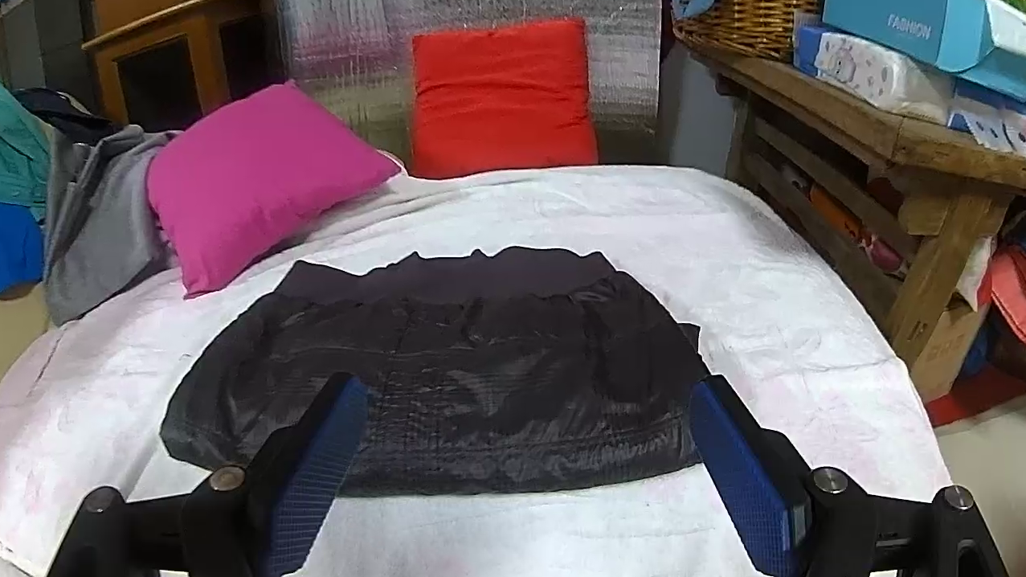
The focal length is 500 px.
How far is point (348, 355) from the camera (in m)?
0.430
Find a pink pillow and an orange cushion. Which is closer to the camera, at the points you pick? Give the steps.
Pink pillow: at (271, 160), depth ≈ 71.5 cm
Orange cushion: at (504, 98), depth ≈ 105.8 cm
Compare the depths: 71.5 < 105.8
Closer: pink pillow
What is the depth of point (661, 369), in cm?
41.8
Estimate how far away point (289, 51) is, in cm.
112.5
